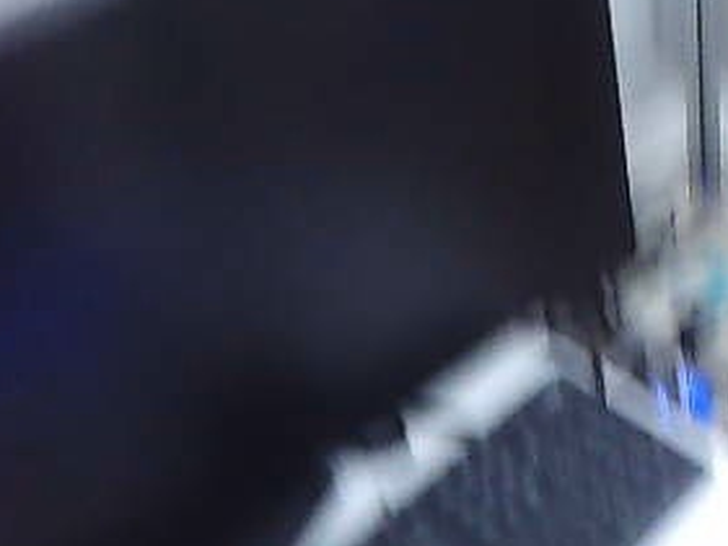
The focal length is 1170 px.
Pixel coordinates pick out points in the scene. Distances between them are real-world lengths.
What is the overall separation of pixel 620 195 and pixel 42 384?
0.402m

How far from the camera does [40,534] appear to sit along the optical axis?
618mm

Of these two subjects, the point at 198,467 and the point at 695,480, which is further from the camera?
the point at 695,480

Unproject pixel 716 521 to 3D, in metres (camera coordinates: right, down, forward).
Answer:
(0.227, 0.162, 0.739)

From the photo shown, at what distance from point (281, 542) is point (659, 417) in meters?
0.281

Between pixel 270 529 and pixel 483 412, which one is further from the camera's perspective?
pixel 483 412

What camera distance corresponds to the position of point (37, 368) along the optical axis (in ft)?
1.883

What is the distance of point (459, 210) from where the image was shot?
2.302ft

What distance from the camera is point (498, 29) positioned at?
0.656 meters

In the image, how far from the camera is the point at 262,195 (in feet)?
1.997

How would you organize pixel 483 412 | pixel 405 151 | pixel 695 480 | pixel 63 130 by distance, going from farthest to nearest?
pixel 483 412
pixel 695 480
pixel 405 151
pixel 63 130

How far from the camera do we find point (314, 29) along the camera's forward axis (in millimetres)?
584

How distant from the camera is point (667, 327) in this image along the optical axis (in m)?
0.907

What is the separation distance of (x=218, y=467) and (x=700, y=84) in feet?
1.778

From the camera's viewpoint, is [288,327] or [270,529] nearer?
[288,327]

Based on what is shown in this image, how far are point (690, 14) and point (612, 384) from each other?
1.027ft

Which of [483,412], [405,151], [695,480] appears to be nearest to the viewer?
[405,151]

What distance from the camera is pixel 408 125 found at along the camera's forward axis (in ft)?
2.120

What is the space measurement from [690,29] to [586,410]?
1.141 feet

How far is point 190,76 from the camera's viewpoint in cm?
55.5

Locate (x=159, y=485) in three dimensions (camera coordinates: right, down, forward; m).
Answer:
(-0.108, 0.114, 0.652)

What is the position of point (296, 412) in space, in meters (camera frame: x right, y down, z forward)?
(-0.038, 0.081, 0.691)

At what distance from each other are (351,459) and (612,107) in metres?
0.307
